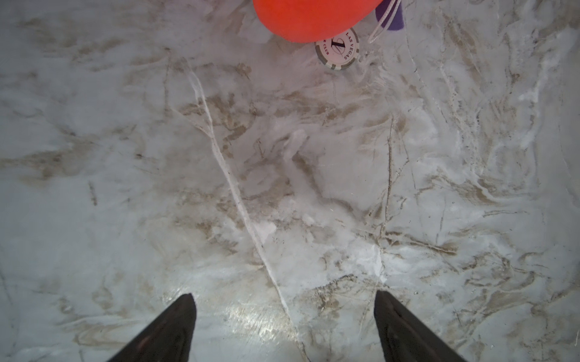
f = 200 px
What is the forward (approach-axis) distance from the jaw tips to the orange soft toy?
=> ~11.0 cm
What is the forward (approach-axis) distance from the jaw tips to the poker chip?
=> ~15.1 cm
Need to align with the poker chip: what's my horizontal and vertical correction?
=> right by 4.8 cm and up by 11.2 cm
